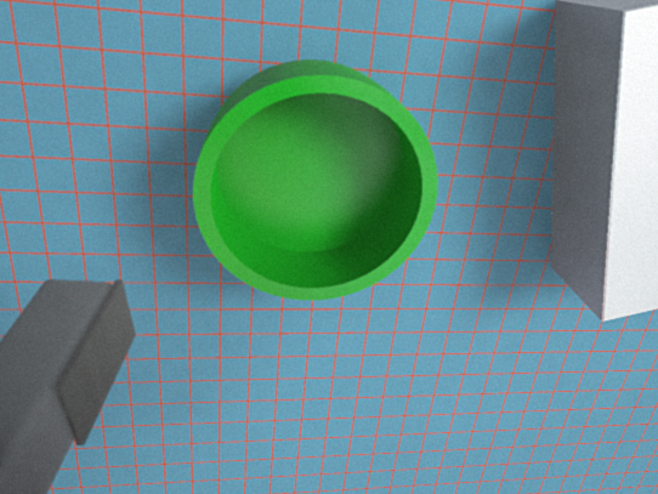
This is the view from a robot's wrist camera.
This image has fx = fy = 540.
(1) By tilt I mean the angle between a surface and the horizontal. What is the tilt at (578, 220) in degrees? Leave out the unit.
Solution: 90
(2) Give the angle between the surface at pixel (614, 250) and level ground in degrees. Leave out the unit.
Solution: 2
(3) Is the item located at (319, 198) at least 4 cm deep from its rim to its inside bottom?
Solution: no
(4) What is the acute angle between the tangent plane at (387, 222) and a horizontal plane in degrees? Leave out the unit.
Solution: 87
